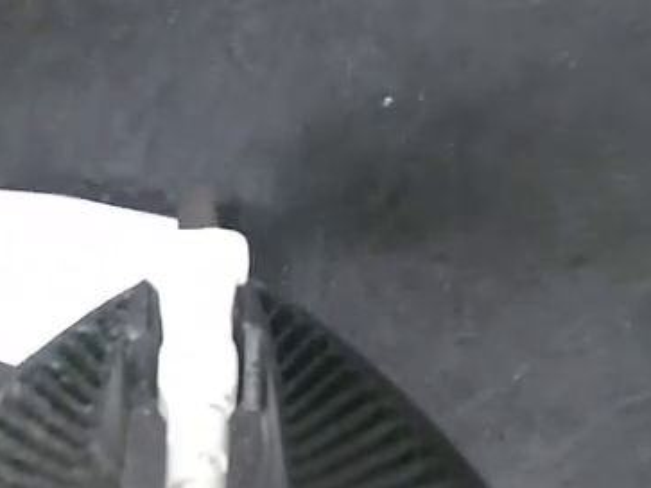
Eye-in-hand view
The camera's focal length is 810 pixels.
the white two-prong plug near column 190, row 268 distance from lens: 0.13m
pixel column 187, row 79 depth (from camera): 0.13m
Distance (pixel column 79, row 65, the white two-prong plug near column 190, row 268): 0.04m
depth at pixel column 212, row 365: 0.13m
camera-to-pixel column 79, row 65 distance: 0.13m
